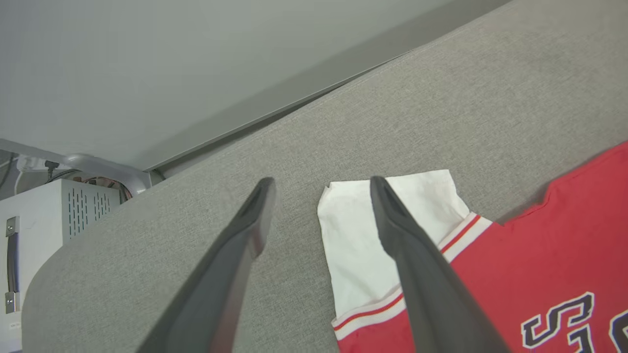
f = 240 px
1. What depth would a depth sensor at the camera report for the surface at column 318, row 126? (in cm)
Approx. 27.5 centimetres.
2. Depth reading at the cabinet located at column 48, row 210? (in cm)
Approx. 49.8 centimetres.
3. What is the direct line distance between the surface at column 318, row 126 and the cabinet located at column 48, row 210? (in cm)
Approx. 64.9 centimetres.
4. what is distance of the surface at column 160, row 298 to the camera
(in cm)
Approx. 22.8 centimetres.
5. Of the two, the surface at column 130, row 39 and the surface at column 148, row 263, which is closest to the camera?
The surface at column 148, row 263.
6. How far is the surface at column 431, row 278 from where the picture was taken? (in cm)
Approx. 6.1 centimetres.
